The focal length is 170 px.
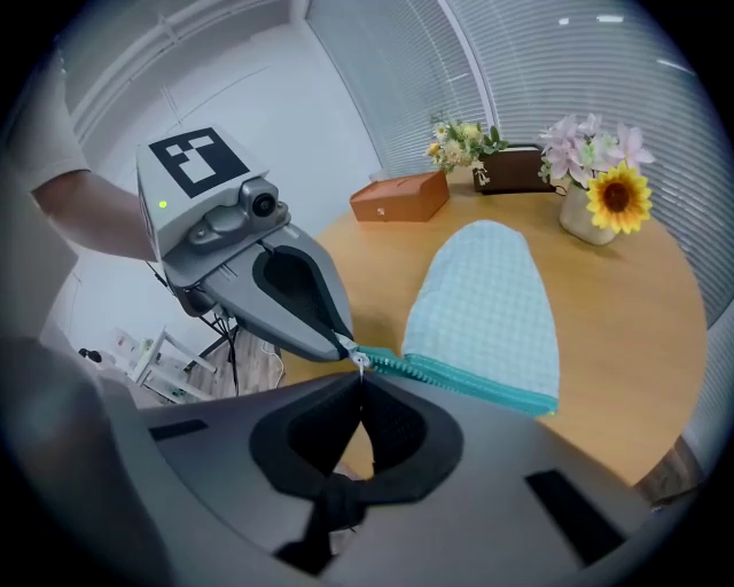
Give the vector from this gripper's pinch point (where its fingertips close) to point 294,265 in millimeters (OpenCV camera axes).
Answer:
(-51, -73, 29)

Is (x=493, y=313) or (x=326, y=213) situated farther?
(x=326, y=213)

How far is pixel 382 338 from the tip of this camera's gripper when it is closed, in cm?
10.9

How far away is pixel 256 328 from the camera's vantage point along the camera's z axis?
0.097 meters

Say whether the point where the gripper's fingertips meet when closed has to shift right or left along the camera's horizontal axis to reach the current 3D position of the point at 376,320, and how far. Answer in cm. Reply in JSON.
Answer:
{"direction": "right", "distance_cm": 2.3}

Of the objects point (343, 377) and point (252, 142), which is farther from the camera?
point (252, 142)

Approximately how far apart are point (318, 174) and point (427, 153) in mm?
1411

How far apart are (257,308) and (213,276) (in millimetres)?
35

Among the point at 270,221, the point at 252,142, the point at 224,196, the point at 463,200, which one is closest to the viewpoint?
the point at 224,196

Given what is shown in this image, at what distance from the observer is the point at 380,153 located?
133.8cm

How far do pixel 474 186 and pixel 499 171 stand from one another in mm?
112

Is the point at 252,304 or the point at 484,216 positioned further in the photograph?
the point at 484,216

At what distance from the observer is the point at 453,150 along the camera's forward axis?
304mm

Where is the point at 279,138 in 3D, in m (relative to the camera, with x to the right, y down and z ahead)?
(-0.755, -1.339, 1.153)

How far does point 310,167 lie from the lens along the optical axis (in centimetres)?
137.9

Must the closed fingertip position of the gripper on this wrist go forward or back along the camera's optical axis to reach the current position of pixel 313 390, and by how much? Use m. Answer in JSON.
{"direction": "back", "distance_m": 0.023}

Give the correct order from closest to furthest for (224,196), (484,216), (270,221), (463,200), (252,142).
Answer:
(224,196) < (270,221) < (484,216) < (463,200) < (252,142)

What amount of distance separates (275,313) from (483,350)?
15.9 cm

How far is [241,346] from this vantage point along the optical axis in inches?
68.56

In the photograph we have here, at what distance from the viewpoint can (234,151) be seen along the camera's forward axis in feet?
0.285

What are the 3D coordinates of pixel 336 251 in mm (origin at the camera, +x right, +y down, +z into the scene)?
(-74, -99, 449)

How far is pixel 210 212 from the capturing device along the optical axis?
0.085m

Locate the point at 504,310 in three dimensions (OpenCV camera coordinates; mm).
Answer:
(124, 19, 130)

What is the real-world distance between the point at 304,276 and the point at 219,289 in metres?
0.067

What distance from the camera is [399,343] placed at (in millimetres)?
196

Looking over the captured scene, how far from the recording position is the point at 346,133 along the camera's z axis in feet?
4.168

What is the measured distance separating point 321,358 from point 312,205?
178.0cm
